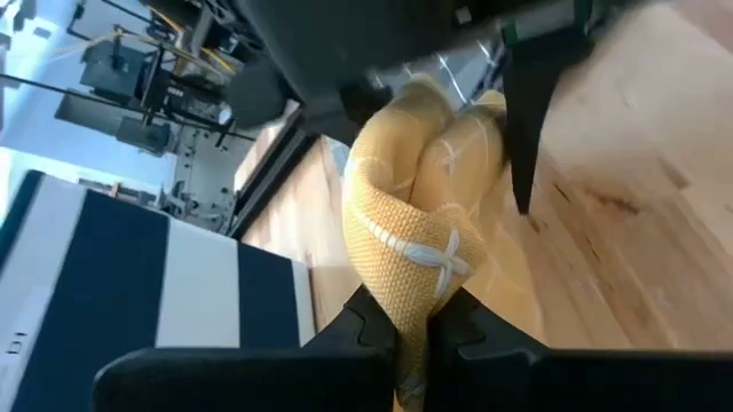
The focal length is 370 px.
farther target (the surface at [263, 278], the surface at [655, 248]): The surface at [263, 278]
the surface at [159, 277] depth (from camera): 29.1 centimetres
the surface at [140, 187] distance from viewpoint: 406.9 centimetres
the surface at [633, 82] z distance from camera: 19.9 centimetres
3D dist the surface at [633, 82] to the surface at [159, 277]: 34.5 centimetres
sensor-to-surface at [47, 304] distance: 22.6 centimetres
